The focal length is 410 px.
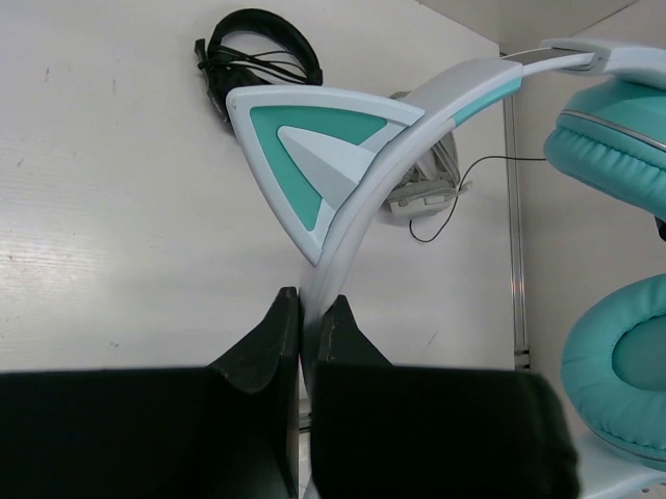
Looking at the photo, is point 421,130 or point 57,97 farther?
point 57,97

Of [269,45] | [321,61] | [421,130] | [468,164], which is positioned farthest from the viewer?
[468,164]

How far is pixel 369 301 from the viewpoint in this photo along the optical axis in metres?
0.63

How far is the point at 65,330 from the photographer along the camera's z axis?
0.42m

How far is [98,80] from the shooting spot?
0.46m

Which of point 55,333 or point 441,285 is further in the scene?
point 441,285

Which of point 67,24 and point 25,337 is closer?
point 25,337

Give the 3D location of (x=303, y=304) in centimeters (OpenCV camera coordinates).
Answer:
(-0.9, 1.5, 12.4)

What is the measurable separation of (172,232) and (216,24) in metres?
0.29

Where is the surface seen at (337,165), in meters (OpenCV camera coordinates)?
(0.001, -0.024, 0.112)

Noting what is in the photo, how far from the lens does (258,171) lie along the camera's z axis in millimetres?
113

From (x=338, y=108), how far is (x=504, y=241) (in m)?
0.80

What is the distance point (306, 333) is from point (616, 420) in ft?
0.41

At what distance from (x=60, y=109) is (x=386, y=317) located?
0.50 metres

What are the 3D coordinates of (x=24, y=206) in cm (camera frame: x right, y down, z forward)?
(-31.6, -4.8, 41.4)

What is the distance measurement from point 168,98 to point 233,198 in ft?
0.47

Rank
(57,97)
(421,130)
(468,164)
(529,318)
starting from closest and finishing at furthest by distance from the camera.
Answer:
(421,130) → (57,97) → (468,164) → (529,318)

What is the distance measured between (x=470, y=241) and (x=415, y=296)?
0.18m

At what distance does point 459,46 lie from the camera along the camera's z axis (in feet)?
2.67

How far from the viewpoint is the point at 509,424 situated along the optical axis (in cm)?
3.4

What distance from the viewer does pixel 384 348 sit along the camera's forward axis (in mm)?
638

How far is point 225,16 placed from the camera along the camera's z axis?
0.55 meters

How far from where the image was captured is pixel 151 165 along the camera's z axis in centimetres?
48.3
